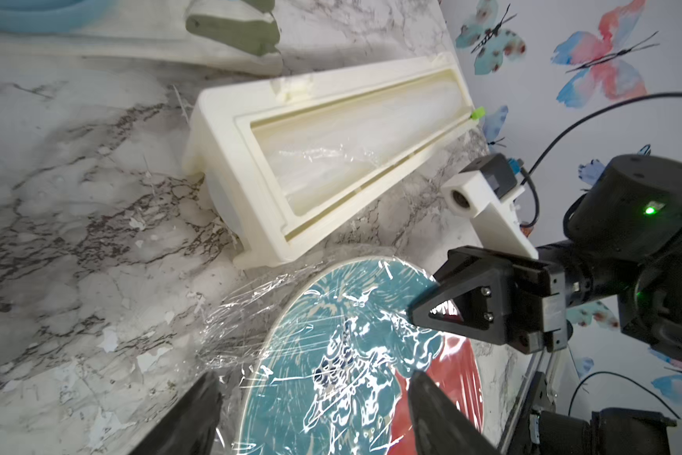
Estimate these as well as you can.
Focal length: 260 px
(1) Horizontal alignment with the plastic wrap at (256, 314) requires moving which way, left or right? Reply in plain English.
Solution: Measured against the claw, the plastic wrap at (256, 314) lies left.
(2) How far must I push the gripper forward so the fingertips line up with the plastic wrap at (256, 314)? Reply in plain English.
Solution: Moving straight along its axis, the tool tip reaches the level of the plastic wrap at (256, 314) after 92 millimetres.
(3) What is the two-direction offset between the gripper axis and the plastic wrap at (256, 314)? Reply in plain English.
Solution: To line the gripper up with the plastic wrap at (256, 314) in its own frame, it should move 41 millimetres left and 56 millimetres down.
